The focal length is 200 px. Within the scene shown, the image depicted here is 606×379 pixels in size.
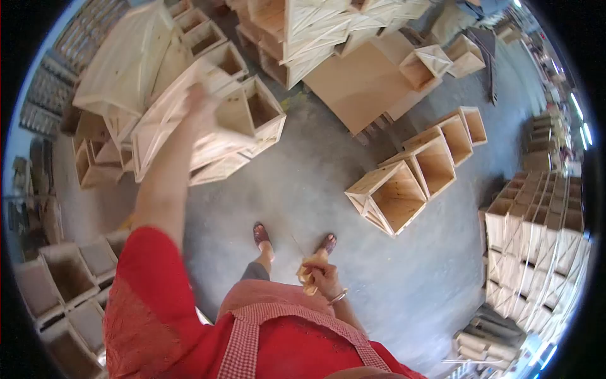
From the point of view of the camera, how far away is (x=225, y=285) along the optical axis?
1.119 meters

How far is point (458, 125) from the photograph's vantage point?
791 millimetres

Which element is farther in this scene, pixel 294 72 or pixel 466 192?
pixel 466 192

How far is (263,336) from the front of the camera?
18.9 centimetres

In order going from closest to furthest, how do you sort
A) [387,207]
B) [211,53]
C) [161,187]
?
[161,187]
[211,53]
[387,207]

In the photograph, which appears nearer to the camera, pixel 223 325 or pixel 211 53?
pixel 223 325

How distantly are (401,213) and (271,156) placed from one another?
0.824 m

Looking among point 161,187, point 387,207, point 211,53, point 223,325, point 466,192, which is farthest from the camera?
point 466,192

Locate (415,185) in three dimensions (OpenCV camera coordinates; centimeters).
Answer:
(54.4, -3.2, 79.9)

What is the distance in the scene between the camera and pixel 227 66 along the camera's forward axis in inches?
29.15

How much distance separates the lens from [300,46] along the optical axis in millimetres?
780

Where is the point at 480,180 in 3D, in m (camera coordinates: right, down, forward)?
(1.732, -0.121, 1.241)

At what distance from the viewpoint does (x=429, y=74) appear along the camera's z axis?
3.213 ft

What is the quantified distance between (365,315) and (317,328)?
55.39 inches

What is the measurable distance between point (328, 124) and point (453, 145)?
2.674ft

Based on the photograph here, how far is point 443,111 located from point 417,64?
1.525 feet

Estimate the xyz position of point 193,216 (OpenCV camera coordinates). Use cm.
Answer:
(-67.6, 15.0, 110.8)

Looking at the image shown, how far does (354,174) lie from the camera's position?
1197mm

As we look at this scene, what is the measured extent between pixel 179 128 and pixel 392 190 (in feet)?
3.389

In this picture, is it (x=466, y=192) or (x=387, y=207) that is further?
(x=466, y=192)

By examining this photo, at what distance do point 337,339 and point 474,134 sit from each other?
1.267m

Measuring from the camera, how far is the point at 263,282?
0.695 meters

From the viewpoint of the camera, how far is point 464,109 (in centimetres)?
77.9
